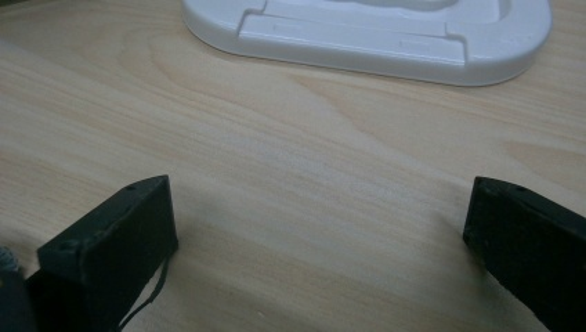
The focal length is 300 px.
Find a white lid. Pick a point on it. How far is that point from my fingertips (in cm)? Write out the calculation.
Where the fingertips would meet: at (316, 183), depth ≈ 11.2 cm
White lid: at (373, 35), depth ≈ 12.5 cm
Forward = object depth - fingertip depth = 12.5 - 11.2 = 1.3 cm
Right of the fingertips ≈ 2.5 cm
Down from the fingertips ≈ -6.1 cm
Total distance = √(forward² + right² + down²) = √(1.3² + 2.5² + (-6.1)²) = 6.7 cm
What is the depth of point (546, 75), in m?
0.13
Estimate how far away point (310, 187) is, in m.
0.10
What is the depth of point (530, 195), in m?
0.07
